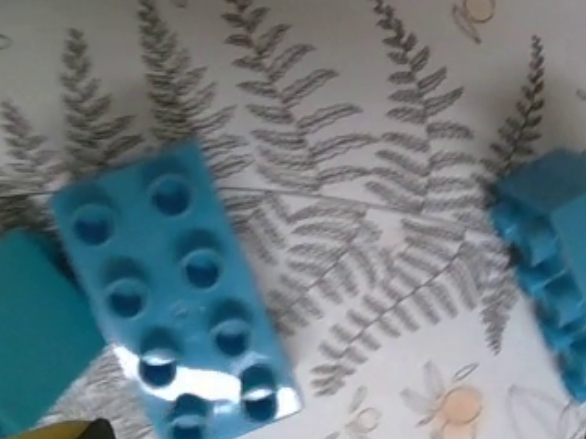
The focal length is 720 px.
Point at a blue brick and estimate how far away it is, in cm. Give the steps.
Location: (149, 239)
Opposite edges: (119, 170), (232, 437)
Apparent span = √((232 − 119)² + (437 − 170)²) = 290 px
Actual span ≈ 6.2 cm
Depth = focal length × actual span / apparent span = 720 × 6.2 / 290 = 15.4 cm
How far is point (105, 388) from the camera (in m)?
0.169
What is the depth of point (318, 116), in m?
0.164
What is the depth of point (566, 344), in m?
0.167
